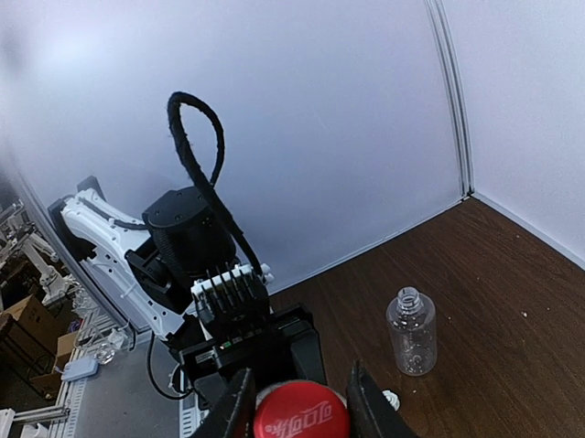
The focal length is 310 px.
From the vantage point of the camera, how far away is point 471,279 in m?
0.53

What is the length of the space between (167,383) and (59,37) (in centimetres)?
75.1

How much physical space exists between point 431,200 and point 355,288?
0.34m

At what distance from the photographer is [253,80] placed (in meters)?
0.56

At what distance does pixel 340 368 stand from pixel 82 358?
2.386 ft

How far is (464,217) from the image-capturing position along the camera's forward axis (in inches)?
26.99

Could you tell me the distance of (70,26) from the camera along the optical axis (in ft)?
1.35

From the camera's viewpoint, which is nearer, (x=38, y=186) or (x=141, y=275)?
(x=141, y=275)

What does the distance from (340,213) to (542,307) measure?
1.602ft

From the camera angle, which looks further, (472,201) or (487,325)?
(472,201)

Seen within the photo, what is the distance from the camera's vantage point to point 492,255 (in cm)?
55.5

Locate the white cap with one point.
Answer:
(391,399)

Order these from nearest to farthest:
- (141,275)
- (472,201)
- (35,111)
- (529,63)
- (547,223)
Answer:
(141,275)
(529,63)
(35,111)
(547,223)
(472,201)

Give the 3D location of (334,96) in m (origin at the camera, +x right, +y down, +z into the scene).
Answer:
(0.087, -0.255, 0.610)

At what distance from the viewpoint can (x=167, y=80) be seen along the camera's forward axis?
51.8cm

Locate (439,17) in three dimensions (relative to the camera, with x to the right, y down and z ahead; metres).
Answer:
(0.341, -0.467, 0.560)

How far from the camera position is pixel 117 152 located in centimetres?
54.7

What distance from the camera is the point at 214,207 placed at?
20.4 cm

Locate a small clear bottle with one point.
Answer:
(410, 331)
